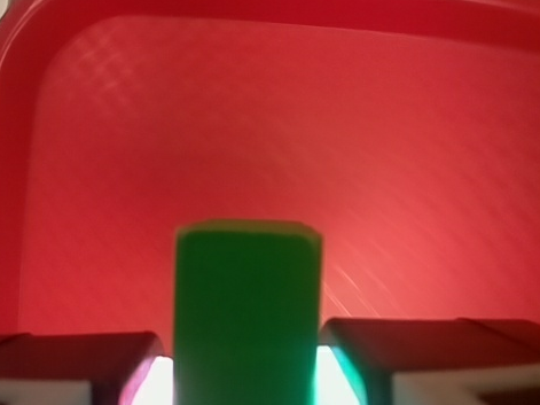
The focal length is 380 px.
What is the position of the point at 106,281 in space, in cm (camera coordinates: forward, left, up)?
(18.1, 8.2, -4.0)

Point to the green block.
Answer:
(247,341)

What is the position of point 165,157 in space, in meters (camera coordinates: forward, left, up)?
(0.186, 0.052, 0.023)

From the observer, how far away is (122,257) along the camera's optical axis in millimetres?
182

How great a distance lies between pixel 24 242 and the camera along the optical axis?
18.0cm

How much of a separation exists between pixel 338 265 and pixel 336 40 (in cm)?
11.2

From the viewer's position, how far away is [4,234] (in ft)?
0.563

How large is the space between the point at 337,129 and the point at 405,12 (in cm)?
6.4

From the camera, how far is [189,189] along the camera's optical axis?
7.35 inches

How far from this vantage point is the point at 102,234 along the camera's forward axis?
18.2 cm

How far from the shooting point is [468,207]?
197mm

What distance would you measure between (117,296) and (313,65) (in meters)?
0.151

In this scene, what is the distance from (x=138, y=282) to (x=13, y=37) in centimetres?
13.4

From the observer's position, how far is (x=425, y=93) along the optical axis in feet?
0.639

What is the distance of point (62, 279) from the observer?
17.9 cm
